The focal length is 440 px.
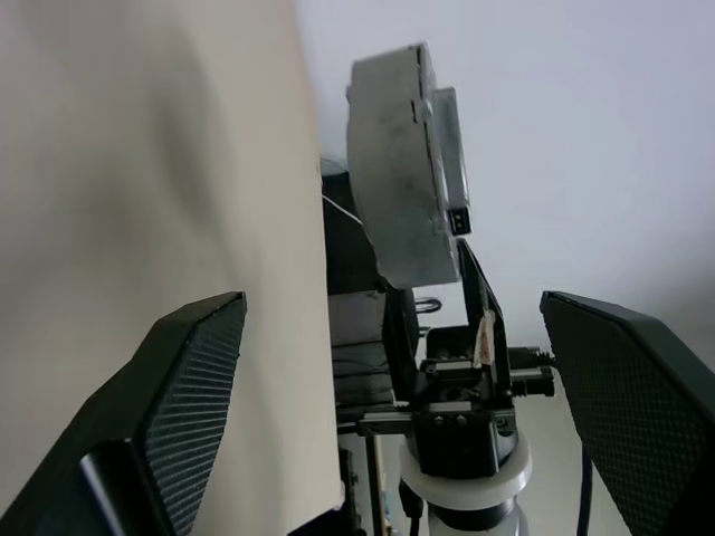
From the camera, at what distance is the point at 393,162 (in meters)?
0.10

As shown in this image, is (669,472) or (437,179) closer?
(669,472)

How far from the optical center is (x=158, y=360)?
0.220 feet

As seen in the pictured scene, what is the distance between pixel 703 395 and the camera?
58 mm

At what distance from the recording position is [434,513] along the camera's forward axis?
20.8 centimetres

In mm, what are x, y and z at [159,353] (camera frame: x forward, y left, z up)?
(69, 31, -13)

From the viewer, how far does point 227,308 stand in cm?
9.2

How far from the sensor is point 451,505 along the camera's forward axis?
191mm

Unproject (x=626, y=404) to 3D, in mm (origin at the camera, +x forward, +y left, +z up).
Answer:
(70, -44, -22)

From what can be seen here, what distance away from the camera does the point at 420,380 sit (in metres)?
0.20

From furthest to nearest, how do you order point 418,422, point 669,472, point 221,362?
point 418,422, point 221,362, point 669,472

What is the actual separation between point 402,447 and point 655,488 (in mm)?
157

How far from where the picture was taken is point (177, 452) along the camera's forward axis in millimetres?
65

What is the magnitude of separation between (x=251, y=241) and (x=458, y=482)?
0.672 ft

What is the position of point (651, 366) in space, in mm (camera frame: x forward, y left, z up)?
(65, -44, -14)

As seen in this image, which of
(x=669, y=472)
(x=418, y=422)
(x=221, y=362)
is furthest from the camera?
(x=418, y=422)

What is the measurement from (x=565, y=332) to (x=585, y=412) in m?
0.02

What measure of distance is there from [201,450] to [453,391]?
14.2 centimetres

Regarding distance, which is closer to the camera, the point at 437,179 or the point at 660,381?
the point at 660,381

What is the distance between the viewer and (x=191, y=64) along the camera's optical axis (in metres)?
0.24

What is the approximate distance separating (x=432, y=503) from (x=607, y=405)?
144mm

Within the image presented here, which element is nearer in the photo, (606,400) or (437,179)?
(606,400)
